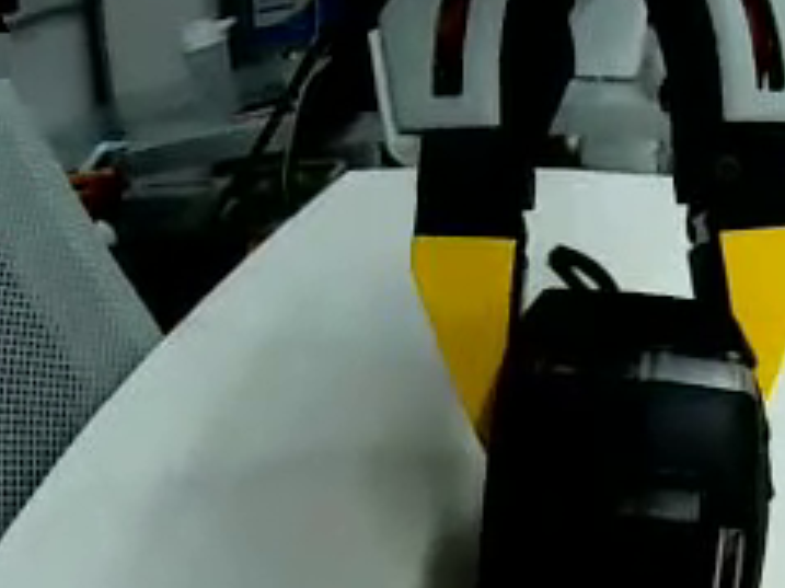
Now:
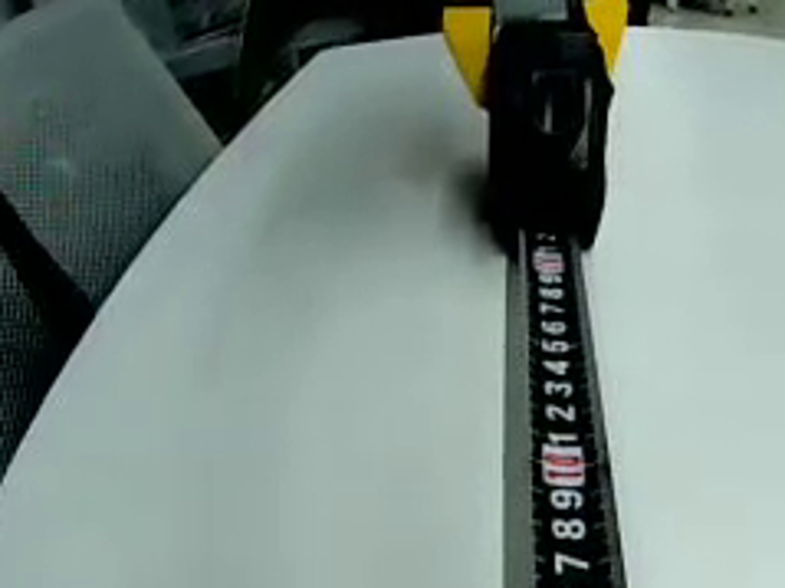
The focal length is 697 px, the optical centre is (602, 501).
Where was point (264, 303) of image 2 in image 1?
out of view
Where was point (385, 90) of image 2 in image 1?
[393, 274]
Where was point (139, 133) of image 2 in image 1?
[26, 326]
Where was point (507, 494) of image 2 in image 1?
out of view
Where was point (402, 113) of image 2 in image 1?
[401, 333]
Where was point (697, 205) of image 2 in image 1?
out of view
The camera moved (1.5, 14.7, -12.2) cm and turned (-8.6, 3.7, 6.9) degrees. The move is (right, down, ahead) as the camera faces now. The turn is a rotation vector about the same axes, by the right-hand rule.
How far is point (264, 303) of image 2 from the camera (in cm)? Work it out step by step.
Same point in image 1: out of view, so can't triangulate
Depth ≈ 24.4 cm
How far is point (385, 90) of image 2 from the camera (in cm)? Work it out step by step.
Same point in image 1: (393, 274)
Lens distortion: too large to triangulate
Depth ≈ 41.0 cm
